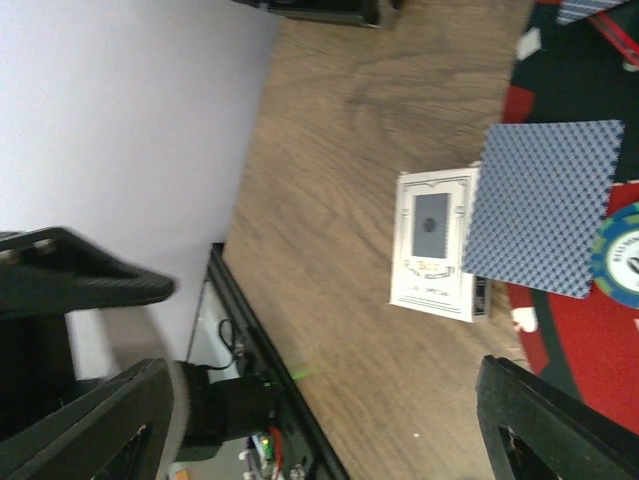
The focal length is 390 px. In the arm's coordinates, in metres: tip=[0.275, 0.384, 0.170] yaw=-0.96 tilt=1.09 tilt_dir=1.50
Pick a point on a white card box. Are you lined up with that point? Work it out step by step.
White card box: at (433, 209)
Where the gripper would land if it went straight down: (600, 342)
Error right in the picture ~ -0.077 m
Error up in the picture ~ 0.076 m
Picture right, in the arm's axes = (cos(yaw), sin(yaw)) = (cos(-0.96), sin(-0.96)) = (0.574, -0.819)
Picture up, in the arm's axes = (-sin(yaw), cos(yaw)) = (0.819, 0.574)
Move = error right * picture right + error up * picture up = -0.077 * (0.574, -0.819) + 0.076 * (0.819, 0.574) = (0.018, 0.107) m
Goal = tip + move = (0.275, 0.384) + (0.018, 0.107) = (0.293, 0.491) m
Distance to move = sqrt(0.018**2 + 0.107**2) = 0.109 m
Lined up (within 0.02 m)? 0.109 >= 0.02, so no
